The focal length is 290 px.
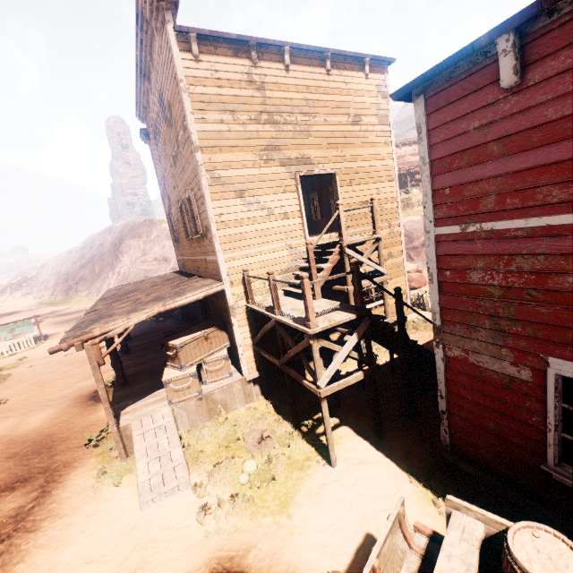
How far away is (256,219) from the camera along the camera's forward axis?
923 cm

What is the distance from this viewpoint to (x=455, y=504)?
12.3 ft

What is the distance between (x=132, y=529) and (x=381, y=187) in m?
12.8

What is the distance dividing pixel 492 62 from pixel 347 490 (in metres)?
7.41

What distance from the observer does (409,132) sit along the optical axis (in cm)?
7156

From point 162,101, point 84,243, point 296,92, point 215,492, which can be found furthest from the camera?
point 84,243

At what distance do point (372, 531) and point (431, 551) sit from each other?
1588 millimetres

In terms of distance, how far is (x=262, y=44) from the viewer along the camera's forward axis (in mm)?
8773

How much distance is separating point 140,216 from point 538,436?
8380 cm

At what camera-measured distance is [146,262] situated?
50.1 m

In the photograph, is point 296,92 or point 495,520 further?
point 296,92

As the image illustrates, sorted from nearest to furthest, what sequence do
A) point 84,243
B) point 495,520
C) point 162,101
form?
point 495,520 < point 162,101 < point 84,243

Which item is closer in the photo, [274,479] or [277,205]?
[274,479]

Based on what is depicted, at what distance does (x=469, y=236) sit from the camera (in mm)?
4055

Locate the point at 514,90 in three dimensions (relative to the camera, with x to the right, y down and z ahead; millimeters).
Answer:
(2582, -2216, 3246)

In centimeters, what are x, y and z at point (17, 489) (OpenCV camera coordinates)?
(-719, 542, 766)

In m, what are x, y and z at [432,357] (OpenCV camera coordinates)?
(4.16, 2.02, 8.15)

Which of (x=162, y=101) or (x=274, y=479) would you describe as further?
(x=162, y=101)

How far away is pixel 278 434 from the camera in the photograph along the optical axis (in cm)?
778

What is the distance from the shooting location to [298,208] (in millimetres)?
9891

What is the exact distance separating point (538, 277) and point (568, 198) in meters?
0.94

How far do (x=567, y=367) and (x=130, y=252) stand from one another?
5976 cm

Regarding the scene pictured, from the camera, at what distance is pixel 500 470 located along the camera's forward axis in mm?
4488
